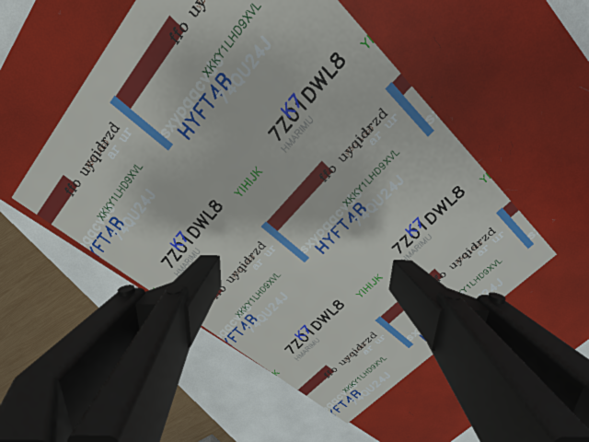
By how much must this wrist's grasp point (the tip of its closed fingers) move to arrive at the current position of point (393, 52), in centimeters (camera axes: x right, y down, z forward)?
(5.0, -11.8, 2.4)

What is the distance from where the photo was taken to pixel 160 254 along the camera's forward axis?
0.171m

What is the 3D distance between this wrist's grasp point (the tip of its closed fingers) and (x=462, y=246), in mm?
125

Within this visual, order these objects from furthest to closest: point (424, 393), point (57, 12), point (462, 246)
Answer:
point (424, 393), point (462, 246), point (57, 12)

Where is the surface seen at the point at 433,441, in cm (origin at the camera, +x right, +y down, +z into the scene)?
(12.6, 19.9, 23.0)

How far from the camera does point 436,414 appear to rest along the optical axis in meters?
0.221

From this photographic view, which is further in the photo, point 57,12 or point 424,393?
point 424,393

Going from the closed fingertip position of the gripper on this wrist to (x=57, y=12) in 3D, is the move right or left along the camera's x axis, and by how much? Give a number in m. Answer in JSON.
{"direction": "left", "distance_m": 0.129}

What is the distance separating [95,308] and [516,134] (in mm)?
1568

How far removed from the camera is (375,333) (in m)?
0.195

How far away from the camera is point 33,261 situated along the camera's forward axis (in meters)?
1.127

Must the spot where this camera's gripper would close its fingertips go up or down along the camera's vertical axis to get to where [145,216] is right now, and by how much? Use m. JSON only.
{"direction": "up", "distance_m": 0.027}

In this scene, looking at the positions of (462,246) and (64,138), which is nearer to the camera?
(64,138)

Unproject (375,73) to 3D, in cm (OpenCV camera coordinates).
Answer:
(4.6, -8.4, 14.5)

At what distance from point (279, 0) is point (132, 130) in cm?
10.8

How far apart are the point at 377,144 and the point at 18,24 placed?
0.673 feet

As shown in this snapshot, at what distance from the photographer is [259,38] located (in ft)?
0.454

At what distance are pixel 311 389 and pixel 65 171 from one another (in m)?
0.233

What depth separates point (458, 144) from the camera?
0.158 m

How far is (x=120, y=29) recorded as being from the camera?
13.5cm

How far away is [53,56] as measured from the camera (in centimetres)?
13.8

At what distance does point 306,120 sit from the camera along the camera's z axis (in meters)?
0.151

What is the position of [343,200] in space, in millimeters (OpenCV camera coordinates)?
(32, -13, 165)

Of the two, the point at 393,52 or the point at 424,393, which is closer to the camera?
the point at 393,52

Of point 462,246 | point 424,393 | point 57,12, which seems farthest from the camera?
point 424,393

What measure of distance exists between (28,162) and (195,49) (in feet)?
0.398

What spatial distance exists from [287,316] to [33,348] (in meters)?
1.751
